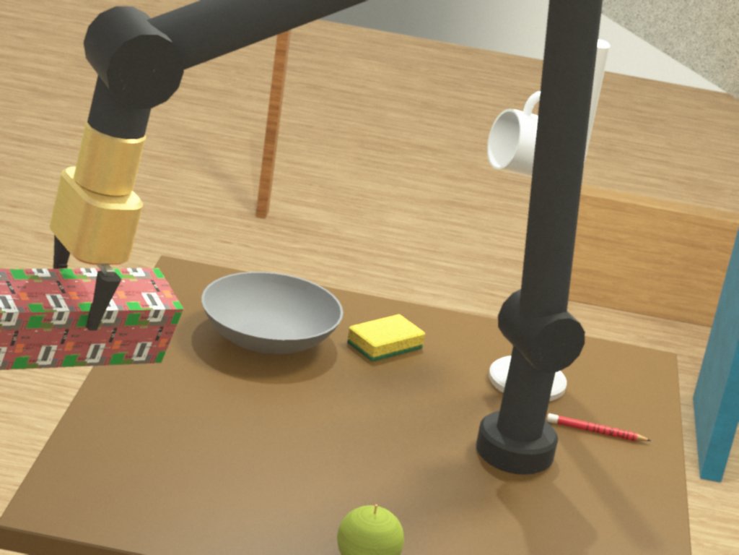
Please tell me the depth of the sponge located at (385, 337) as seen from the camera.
Around 206 centimetres.

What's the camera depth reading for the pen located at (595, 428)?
Around 196 centimetres.

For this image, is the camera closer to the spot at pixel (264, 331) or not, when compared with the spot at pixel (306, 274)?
Yes.

